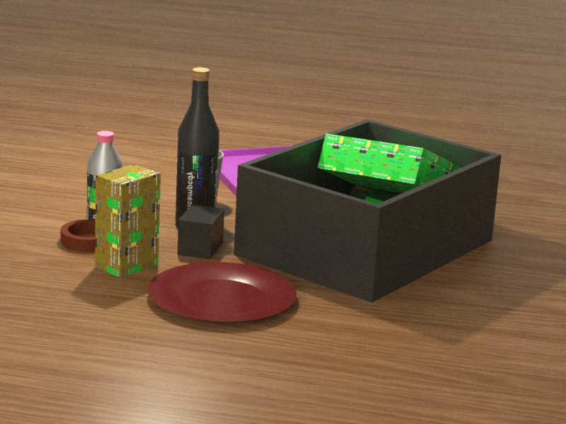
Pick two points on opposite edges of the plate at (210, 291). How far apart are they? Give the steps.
Real span ≈ 24.5 cm
Endpoints: (148, 291), (295, 291)
Apparent span = 295 - 148 = 147 px
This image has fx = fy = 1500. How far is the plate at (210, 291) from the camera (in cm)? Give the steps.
Distance from the camera = focal length * real span / apparent span = 1500 * 24.5 / 147 = 250.0 cm
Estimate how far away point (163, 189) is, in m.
2.985
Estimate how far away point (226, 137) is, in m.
3.326
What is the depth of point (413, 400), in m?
2.194
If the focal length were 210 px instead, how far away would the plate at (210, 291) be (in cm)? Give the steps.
Distance from the camera = focal length * real span / apparent span = 210 * 24.5 / 147 = 35.0 cm
